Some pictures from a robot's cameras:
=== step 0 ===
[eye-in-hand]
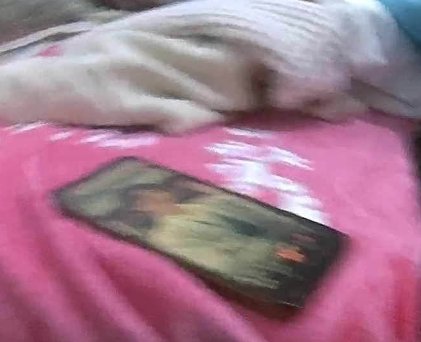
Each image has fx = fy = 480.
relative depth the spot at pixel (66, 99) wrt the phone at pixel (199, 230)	0.133 m
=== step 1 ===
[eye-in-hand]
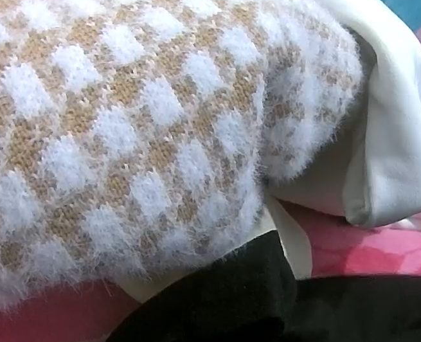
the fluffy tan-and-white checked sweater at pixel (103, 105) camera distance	0.087 m
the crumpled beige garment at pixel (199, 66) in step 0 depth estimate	0.404 m
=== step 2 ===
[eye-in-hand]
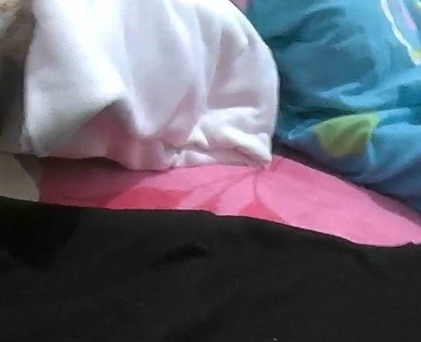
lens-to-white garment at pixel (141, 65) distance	0.223 m
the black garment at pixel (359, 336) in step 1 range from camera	0.177 m
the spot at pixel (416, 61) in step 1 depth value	0.210 m
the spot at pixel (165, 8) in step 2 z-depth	0.231 m
